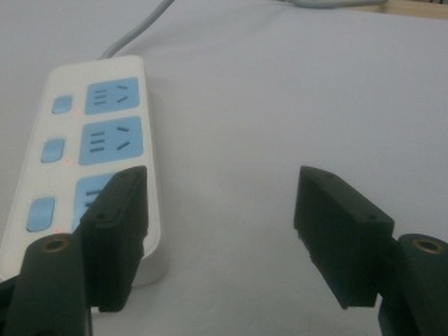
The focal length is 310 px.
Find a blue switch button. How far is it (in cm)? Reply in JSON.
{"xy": [39, 217], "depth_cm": 14.0}
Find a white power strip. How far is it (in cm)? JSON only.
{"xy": [91, 136], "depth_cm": 17.3}
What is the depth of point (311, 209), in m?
0.087
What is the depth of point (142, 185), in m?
0.092
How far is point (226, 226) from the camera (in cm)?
16.4
